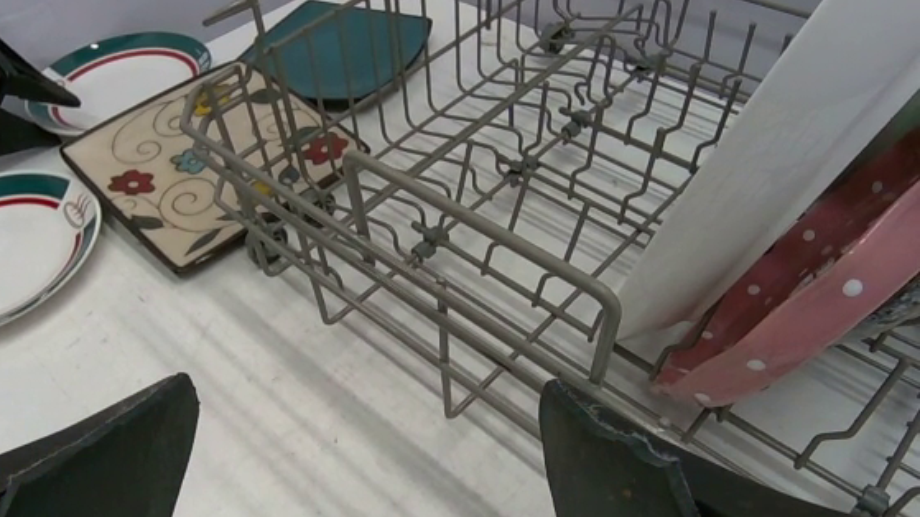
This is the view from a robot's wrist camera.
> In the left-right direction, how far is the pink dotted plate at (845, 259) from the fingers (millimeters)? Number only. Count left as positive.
-176
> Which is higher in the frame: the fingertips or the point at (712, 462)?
the fingertips
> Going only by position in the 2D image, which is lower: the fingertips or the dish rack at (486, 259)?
the fingertips
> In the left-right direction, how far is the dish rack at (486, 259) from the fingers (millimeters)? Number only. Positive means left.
-72
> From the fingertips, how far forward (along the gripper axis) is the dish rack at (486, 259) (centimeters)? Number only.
25.1
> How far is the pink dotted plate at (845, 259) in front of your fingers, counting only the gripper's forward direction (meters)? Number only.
0.090
